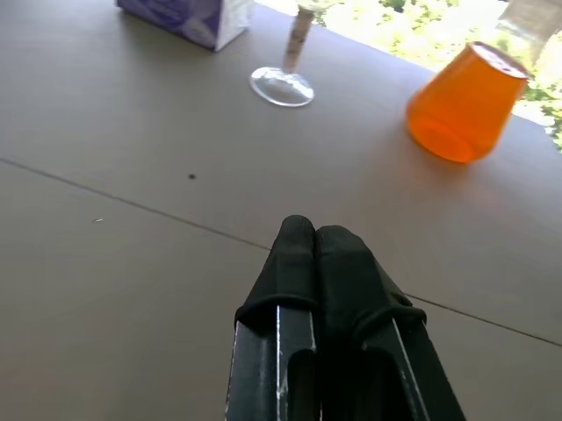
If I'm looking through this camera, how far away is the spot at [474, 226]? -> 31.5cm
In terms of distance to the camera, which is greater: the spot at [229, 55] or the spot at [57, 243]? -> the spot at [229, 55]
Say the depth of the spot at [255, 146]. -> 29.7cm
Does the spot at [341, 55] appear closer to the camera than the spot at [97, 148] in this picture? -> no
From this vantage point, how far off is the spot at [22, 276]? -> 17.7cm
